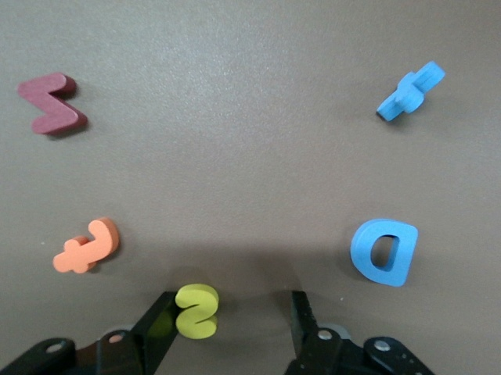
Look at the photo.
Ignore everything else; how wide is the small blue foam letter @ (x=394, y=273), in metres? Probably around 0.029 m.
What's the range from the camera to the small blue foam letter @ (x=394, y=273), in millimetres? That's 145 mm.
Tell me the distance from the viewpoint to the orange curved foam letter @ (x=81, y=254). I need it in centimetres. The camera is 14.2 cm from the orange curved foam letter @ (x=81, y=254).
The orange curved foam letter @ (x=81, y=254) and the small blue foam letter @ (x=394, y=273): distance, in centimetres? Best guess: 14.9 cm.
